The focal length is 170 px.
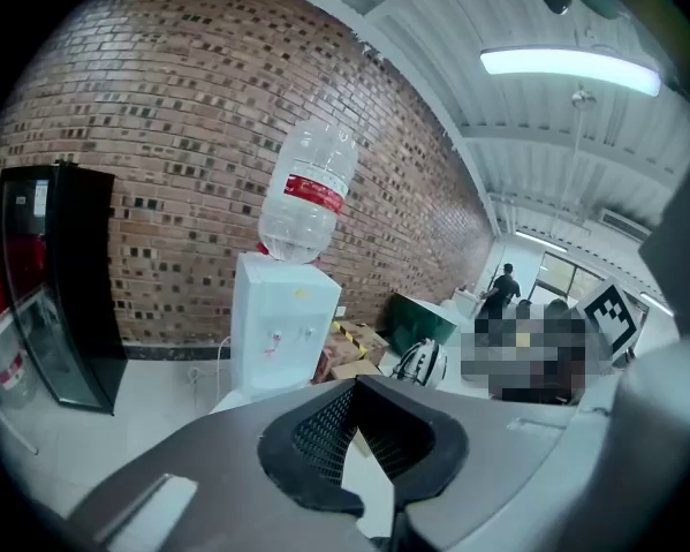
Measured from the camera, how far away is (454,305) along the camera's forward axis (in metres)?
2.63

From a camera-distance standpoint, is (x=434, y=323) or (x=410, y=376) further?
(x=434, y=323)

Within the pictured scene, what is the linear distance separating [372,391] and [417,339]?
5.448ft

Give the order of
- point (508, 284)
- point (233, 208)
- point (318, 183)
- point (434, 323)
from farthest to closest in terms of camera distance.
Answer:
point (508, 284) → point (434, 323) → point (233, 208) → point (318, 183)

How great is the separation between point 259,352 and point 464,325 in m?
2.69

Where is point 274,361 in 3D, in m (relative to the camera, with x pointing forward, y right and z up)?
(0.538, -0.244, -0.293)

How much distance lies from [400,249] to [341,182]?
47.36 inches

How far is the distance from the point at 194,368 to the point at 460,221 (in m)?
3.09

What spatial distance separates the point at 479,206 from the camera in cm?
238.4

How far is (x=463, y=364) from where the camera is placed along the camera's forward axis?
1.72 m

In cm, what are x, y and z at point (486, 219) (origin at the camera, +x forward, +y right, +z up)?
(279.1, 278.7, 114.8)

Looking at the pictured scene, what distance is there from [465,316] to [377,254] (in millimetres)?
2490

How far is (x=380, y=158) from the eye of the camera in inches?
42.54

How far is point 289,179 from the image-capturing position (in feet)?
1.34

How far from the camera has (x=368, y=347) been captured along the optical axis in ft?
3.85

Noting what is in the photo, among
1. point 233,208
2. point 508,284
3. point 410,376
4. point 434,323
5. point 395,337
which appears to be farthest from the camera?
point 508,284

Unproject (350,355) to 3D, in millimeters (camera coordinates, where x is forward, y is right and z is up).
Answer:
(1049, 36, -510)

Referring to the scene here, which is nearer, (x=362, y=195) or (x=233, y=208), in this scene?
(x=233, y=208)

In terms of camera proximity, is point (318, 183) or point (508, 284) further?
point (508, 284)

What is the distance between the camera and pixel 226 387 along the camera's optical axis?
770 mm

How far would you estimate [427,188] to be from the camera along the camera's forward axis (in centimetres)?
146.4

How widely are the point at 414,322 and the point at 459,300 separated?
6.583ft

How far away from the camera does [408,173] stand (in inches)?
49.77
